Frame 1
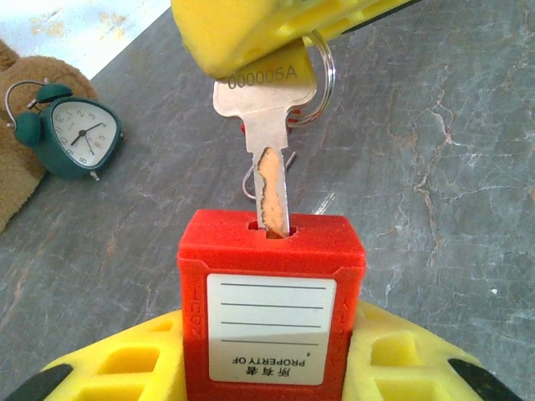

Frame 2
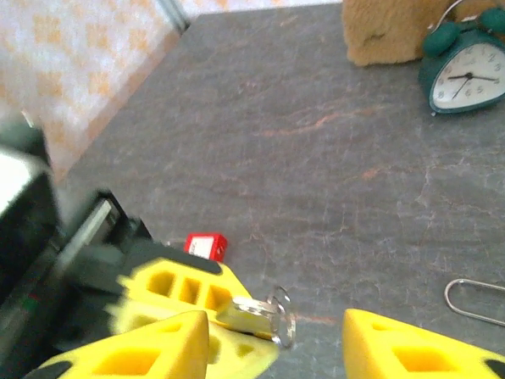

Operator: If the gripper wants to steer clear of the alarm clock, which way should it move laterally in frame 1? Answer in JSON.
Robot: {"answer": "right"}
